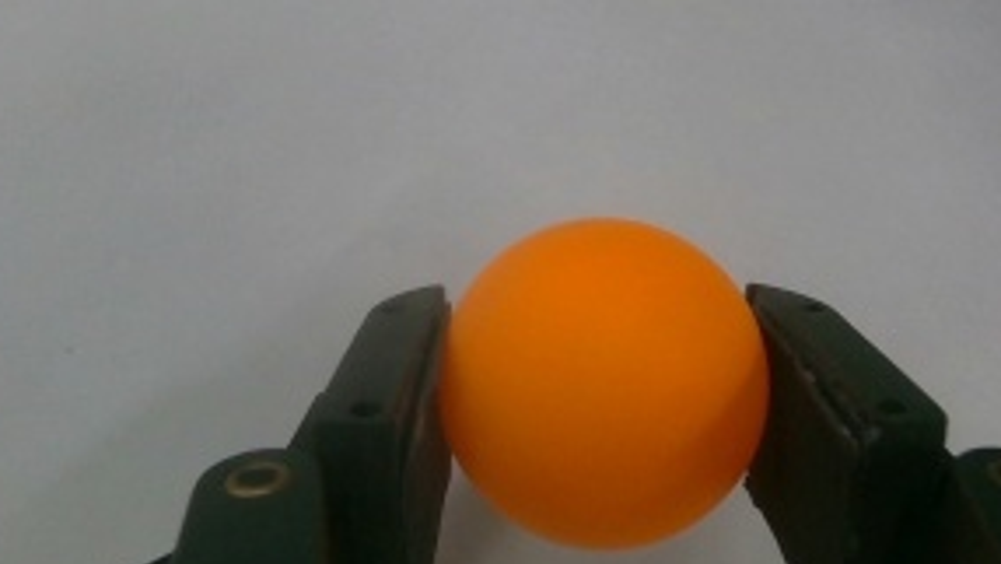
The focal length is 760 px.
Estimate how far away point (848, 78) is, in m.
0.200
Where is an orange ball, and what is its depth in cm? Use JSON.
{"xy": [607, 362], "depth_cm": 6.8}
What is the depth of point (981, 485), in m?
0.064
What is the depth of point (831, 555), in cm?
7.1
